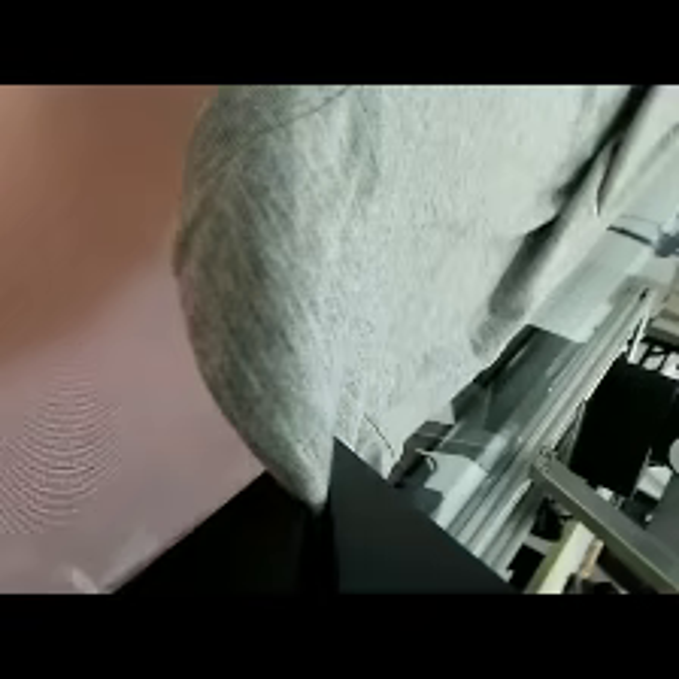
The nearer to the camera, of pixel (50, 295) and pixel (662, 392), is pixel (50, 295).
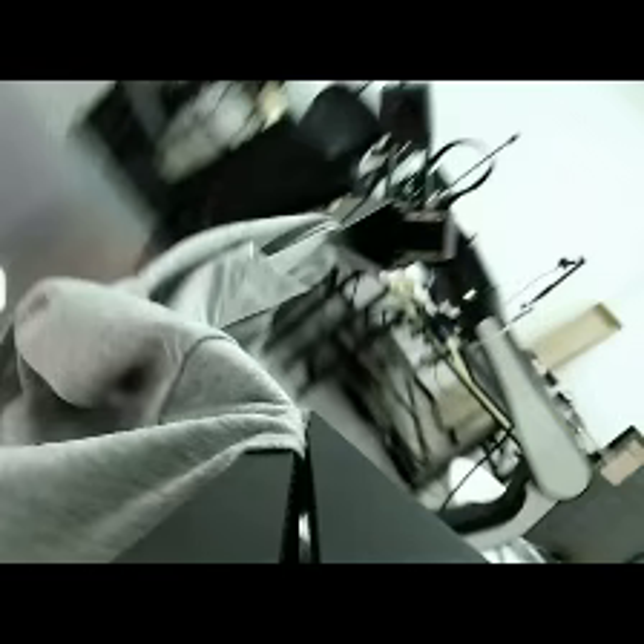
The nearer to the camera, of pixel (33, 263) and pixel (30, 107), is pixel (33, 263).
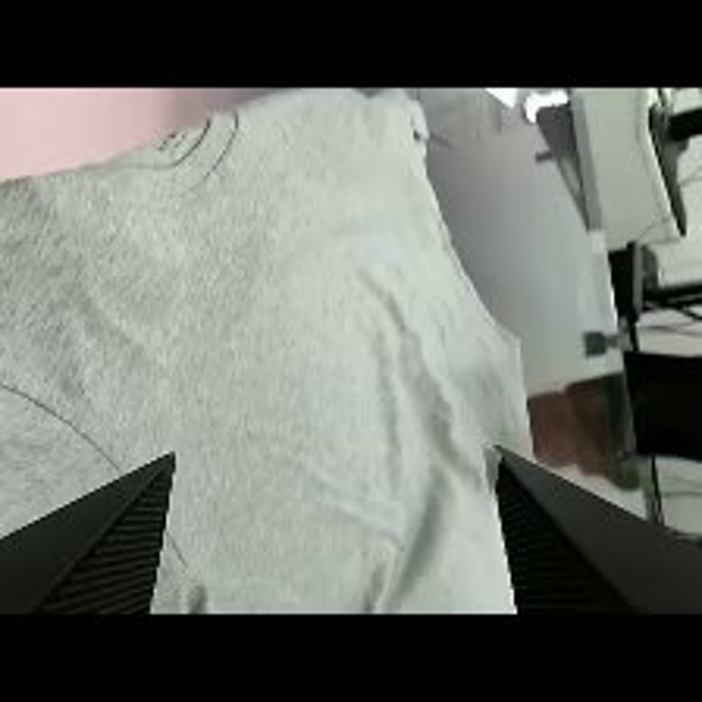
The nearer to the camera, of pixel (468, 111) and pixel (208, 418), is pixel (208, 418).
